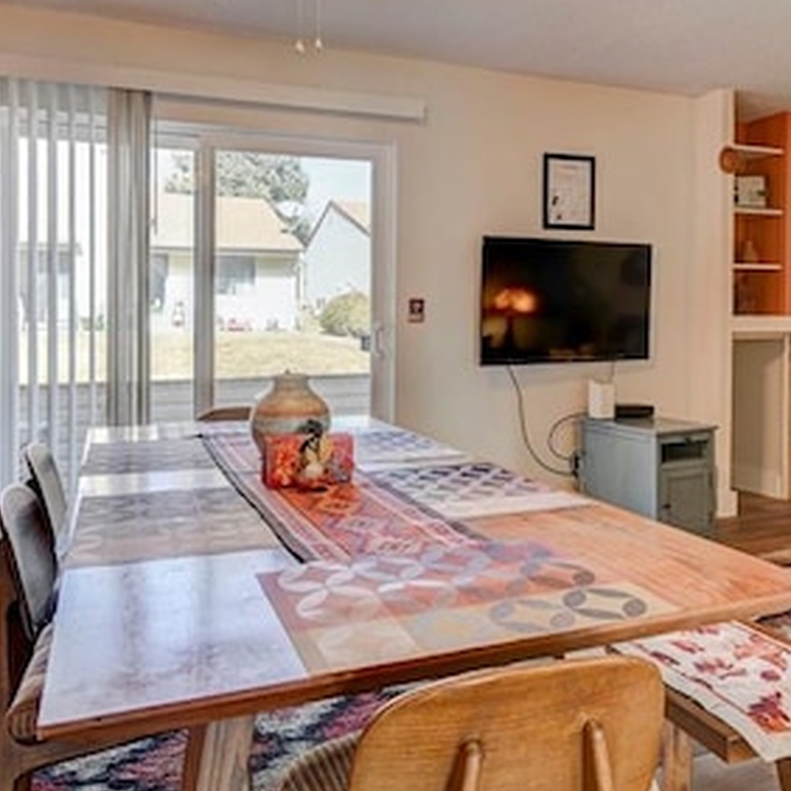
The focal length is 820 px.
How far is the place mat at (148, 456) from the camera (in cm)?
227.7
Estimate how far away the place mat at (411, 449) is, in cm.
231.1
